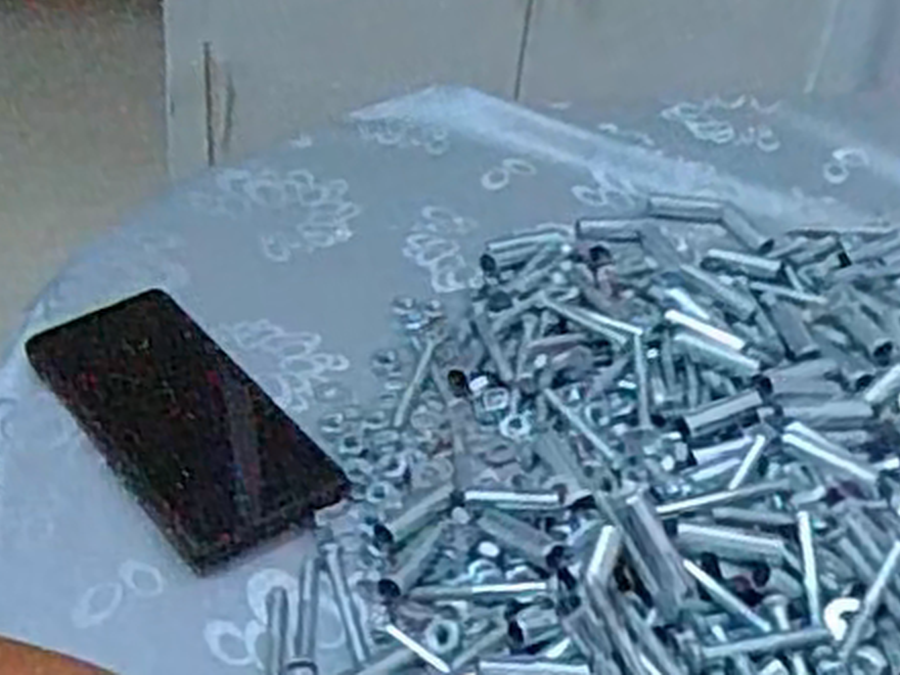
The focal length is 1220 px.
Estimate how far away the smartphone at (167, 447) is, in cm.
54.4
